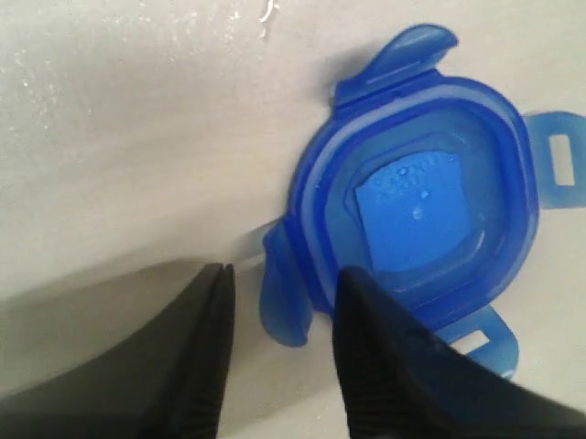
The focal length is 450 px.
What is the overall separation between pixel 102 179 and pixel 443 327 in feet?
0.385

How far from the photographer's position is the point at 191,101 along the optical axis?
12.0 centimetres

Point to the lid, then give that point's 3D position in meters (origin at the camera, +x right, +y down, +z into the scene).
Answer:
(417,200), at (0.040, 0.001, 0.141)

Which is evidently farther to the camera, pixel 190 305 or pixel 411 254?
pixel 411 254

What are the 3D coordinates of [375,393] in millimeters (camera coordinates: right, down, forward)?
(17, 40, 93)

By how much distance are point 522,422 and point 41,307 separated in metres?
0.118

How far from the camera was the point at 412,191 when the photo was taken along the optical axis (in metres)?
0.140

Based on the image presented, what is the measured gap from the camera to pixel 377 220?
0.138 m

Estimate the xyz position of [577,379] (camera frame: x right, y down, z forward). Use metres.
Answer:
(0.118, 0.074, 0.188)

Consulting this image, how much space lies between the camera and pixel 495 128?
0.465 ft

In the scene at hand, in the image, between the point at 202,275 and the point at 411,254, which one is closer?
the point at 202,275

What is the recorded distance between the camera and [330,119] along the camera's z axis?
0.429 feet

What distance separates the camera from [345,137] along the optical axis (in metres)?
0.129

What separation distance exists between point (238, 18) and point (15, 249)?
83 millimetres

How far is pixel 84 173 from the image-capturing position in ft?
0.385

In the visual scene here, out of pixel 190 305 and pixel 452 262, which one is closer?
pixel 190 305

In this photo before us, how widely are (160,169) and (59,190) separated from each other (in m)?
0.025

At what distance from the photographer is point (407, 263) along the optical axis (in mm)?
145
